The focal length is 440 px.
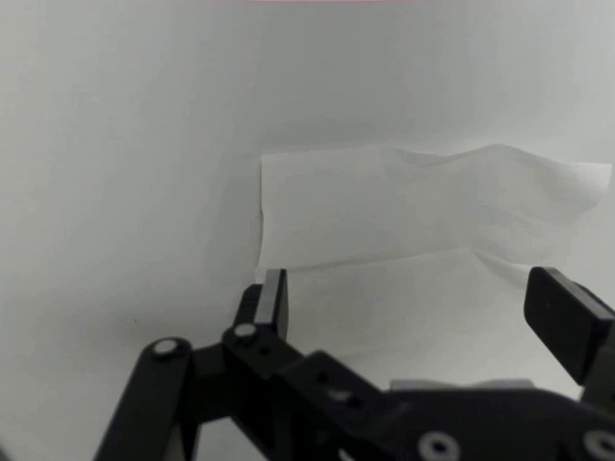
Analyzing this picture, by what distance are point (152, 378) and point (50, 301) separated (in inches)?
5.90

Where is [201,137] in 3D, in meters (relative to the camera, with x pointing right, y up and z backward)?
(-0.045, 0.040, -0.188)

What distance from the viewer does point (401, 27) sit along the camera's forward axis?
0.609 ft

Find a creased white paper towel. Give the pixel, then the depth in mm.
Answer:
[362, 211], 243 mm

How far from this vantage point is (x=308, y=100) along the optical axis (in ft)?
0.634

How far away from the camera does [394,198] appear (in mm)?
246

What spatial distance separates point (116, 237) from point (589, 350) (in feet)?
0.622

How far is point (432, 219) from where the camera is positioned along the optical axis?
0.266 m

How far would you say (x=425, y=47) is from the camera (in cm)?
19.4

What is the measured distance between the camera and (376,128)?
21.3 centimetres

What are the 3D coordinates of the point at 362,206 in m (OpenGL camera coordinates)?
(0.030, 0.013, -0.241)

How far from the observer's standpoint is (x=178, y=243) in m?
0.219

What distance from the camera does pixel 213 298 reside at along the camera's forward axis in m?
0.250

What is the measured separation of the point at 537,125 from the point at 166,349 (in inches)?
9.12

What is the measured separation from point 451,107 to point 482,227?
0.098m

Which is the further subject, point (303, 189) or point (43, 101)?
point (303, 189)

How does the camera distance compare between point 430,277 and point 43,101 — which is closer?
point 43,101

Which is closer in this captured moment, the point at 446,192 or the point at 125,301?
the point at 125,301
